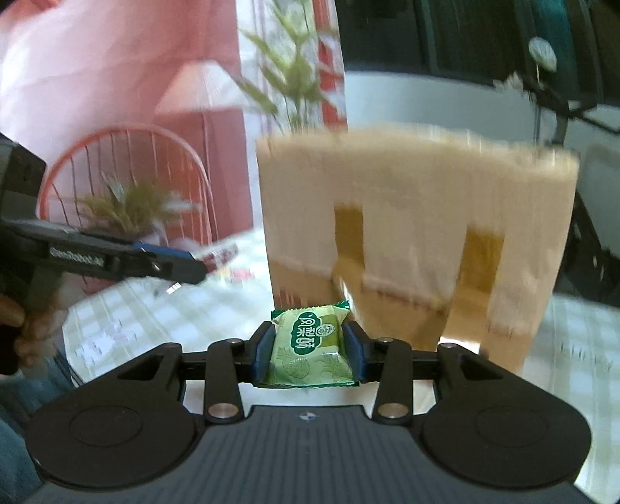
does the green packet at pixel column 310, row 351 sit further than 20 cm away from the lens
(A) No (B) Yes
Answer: A
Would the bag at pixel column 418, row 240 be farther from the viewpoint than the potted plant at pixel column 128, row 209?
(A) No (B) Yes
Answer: A
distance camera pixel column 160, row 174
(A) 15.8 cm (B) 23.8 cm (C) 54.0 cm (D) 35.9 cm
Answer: C
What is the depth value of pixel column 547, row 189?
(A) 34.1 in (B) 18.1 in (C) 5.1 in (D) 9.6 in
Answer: C
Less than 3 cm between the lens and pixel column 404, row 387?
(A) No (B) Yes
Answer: A
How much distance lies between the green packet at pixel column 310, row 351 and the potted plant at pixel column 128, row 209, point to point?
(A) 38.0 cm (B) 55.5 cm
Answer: B
